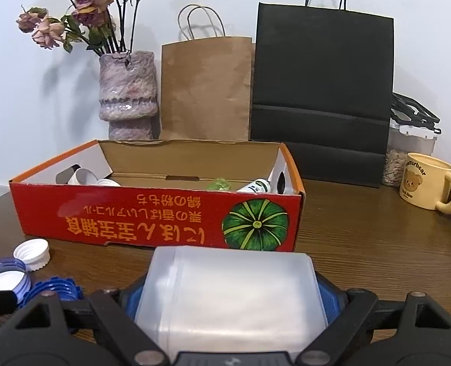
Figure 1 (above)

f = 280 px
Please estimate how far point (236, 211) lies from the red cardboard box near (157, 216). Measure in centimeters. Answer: 7.3 centimeters.
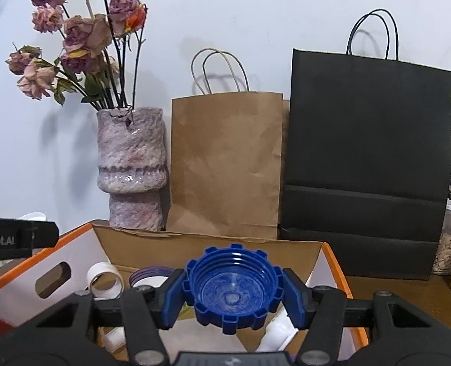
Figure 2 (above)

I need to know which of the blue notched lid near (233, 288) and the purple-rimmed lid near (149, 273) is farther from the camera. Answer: The purple-rimmed lid.
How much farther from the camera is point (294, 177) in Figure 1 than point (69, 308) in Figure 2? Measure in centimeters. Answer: 20.9 centimeters.
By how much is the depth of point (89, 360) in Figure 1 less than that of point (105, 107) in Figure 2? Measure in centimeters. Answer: 42.9 centimeters.
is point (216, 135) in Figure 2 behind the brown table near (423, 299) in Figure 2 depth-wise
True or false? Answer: True.
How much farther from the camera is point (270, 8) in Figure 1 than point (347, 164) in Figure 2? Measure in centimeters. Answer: 7.3 centimeters.
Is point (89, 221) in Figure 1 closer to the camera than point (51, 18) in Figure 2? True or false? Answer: True.
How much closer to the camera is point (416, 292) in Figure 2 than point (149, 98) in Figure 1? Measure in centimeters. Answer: 25.8 centimeters.
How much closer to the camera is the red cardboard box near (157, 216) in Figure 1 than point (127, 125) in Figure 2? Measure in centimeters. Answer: 18.8 centimeters.
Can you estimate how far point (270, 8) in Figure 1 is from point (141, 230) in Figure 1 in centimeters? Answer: 43.9 centimeters.
